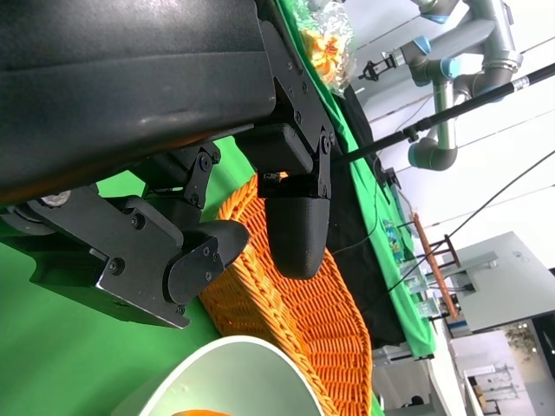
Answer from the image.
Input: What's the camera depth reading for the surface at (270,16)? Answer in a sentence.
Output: From where the picture was taken, the surface at (270,16) is about 723 mm away.
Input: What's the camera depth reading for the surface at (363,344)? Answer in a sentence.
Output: The distance from the camera to the surface at (363,344) comes out to 476 mm.
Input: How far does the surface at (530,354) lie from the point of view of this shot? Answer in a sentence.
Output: Measured from the camera, the surface at (530,354) is 5179 mm away.
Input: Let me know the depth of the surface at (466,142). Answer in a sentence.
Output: Seen from the camera, the surface at (466,142) lies at a depth of 1632 mm.
